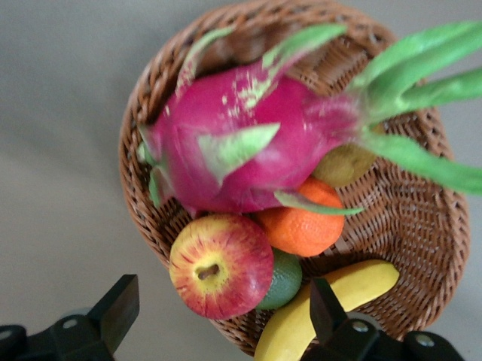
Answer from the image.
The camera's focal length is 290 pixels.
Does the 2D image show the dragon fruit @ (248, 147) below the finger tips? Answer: no
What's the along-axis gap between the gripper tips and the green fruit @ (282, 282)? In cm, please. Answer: 8.6 centimetres
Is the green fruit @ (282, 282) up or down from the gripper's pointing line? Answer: down
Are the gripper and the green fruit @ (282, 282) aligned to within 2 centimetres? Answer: no
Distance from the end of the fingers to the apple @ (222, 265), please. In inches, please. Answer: 0.9 inches
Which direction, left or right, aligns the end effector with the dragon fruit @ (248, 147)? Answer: right
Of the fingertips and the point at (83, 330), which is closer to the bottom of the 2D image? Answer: the point at (83, 330)
